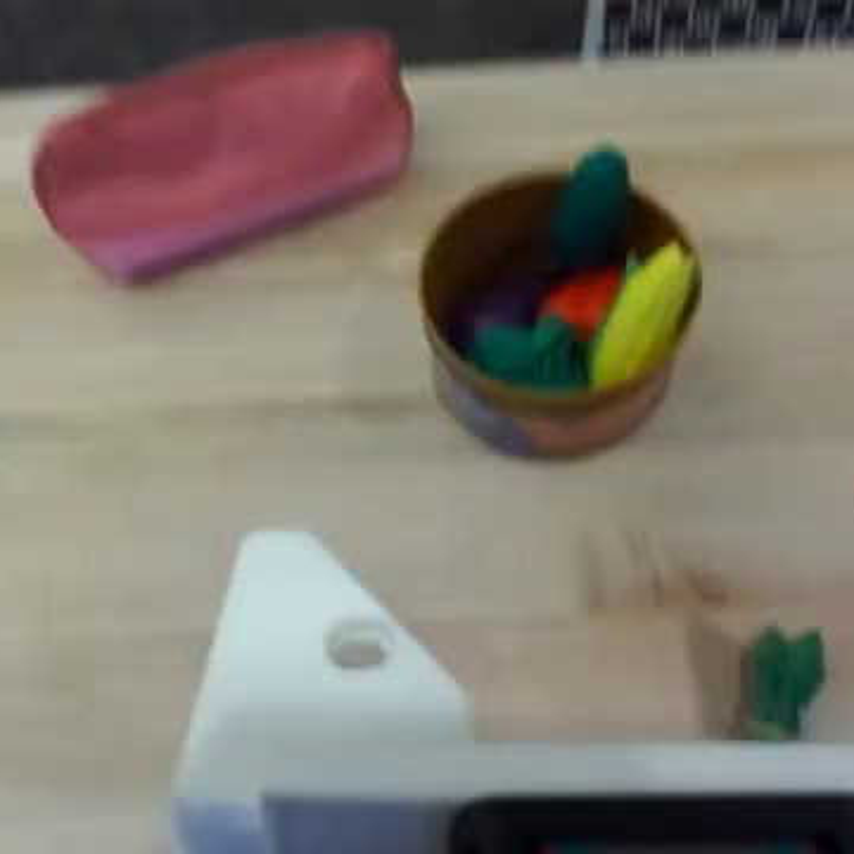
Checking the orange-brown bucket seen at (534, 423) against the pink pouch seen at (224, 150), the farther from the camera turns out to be the pink pouch.
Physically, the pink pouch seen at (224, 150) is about 23.3 centimeters in length.
